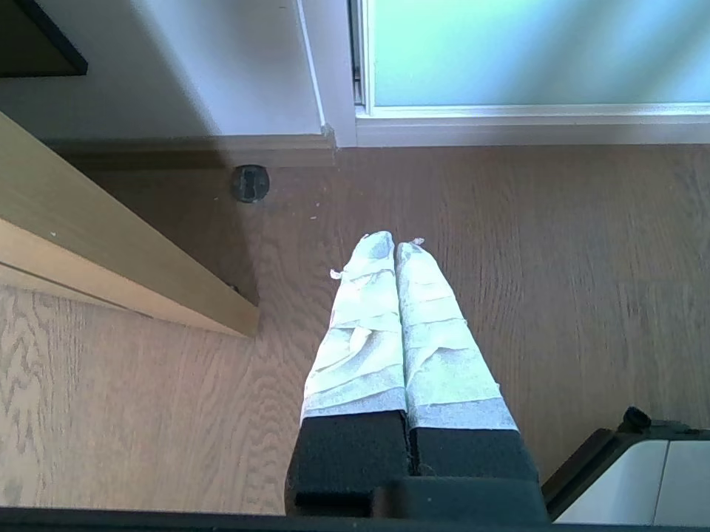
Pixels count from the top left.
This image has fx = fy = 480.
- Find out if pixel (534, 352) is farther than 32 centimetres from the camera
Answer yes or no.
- yes
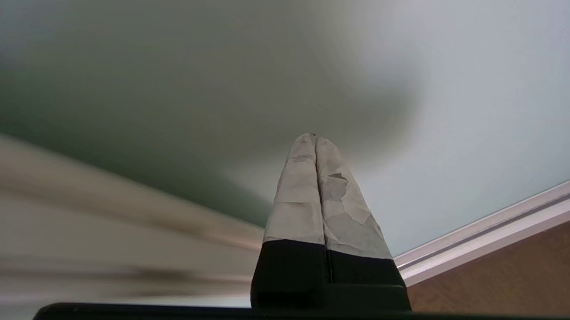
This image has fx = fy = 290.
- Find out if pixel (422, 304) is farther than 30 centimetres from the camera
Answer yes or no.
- yes
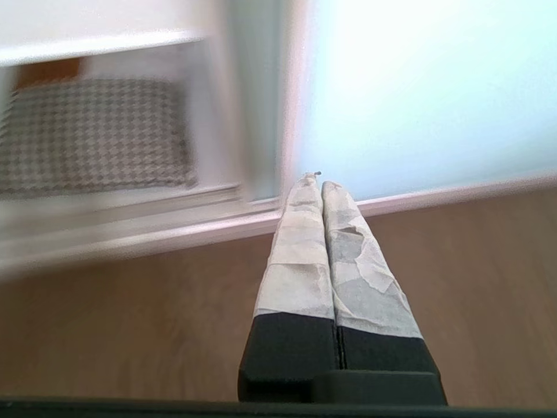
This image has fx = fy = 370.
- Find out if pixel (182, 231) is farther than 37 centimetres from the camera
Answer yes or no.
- yes
